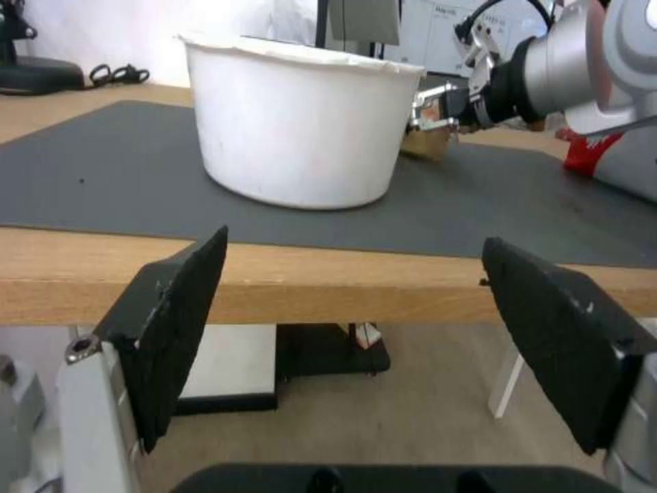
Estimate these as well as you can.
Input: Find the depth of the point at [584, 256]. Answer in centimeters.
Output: Approximately 28.6 centimeters
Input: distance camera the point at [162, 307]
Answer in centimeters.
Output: Approximately 8.5 centimeters
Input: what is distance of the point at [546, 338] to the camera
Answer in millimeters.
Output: Approximately 90 millimeters
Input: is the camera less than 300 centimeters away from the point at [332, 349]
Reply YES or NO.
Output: YES
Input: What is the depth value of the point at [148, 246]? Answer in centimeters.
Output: Approximately 22.0 centimeters
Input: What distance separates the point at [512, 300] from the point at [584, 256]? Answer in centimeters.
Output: Approximately 24.5 centimeters
